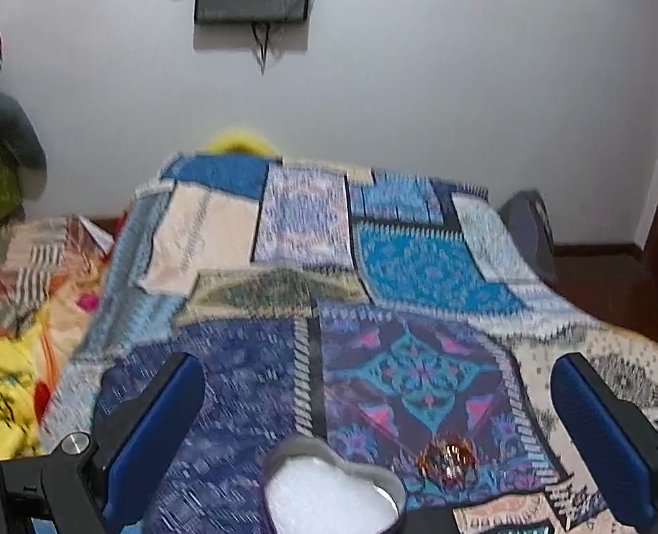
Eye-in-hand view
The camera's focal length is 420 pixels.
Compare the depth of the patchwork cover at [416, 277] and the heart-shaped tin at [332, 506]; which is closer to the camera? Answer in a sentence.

Depth-wise, of the patchwork cover at [416, 277] and the heart-shaped tin at [332, 506], the nearer is the heart-shaped tin.

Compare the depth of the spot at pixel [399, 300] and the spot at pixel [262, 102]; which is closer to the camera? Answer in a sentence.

Depth-wise, of the spot at pixel [399, 300] and the spot at pixel [262, 102], the nearer is the spot at pixel [399, 300].

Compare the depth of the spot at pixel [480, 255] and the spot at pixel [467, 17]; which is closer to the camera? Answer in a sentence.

Depth-wise, of the spot at pixel [480, 255] and the spot at pixel [467, 17], the nearer is the spot at pixel [480, 255].

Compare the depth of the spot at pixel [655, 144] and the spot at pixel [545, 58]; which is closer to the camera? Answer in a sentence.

Depth-wise, of the spot at pixel [655, 144] and the spot at pixel [545, 58], the nearer is the spot at pixel [545, 58].

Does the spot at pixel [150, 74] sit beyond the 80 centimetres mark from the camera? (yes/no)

Yes

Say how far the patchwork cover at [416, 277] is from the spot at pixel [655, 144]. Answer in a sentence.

The segment joining the patchwork cover at [416, 277] and the spot at pixel [655, 144] has a length of 191 centimetres.

